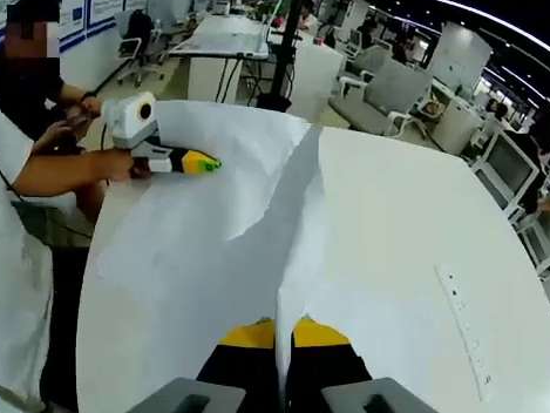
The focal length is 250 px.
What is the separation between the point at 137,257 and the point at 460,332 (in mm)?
522

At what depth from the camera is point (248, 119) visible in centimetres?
28.8

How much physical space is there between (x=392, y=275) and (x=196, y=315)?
0.298 m

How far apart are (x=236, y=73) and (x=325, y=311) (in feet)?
6.181

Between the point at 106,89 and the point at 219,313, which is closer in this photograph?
the point at 219,313

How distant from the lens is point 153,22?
6.541 feet

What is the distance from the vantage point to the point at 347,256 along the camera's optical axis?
365 mm

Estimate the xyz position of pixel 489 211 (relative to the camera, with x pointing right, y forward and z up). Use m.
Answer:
(0.720, 0.597, -0.015)

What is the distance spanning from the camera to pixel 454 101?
2481mm

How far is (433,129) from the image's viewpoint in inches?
115.69

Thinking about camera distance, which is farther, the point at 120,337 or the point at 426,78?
the point at 426,78

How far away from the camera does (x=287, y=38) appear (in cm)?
65.3

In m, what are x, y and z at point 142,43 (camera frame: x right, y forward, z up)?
(-1.470, 1.988, 1.784)

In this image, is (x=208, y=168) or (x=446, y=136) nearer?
(x=208, y=168)

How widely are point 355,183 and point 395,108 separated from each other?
166.7 centimetres

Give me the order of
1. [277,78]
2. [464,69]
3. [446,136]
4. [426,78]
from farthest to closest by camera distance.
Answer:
[464,69] → [446,136] → [426,78] → [277,78]

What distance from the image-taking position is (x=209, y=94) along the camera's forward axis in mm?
1787

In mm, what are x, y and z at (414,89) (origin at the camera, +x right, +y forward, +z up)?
(1115, 1599, 949)

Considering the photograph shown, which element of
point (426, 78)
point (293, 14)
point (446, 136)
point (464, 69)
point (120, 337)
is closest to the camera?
point (120, 337)

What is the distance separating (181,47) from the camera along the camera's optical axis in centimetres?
55.0

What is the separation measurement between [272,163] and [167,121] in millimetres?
161

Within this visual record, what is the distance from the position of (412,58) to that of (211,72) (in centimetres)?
533.0

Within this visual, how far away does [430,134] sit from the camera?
2992 mm
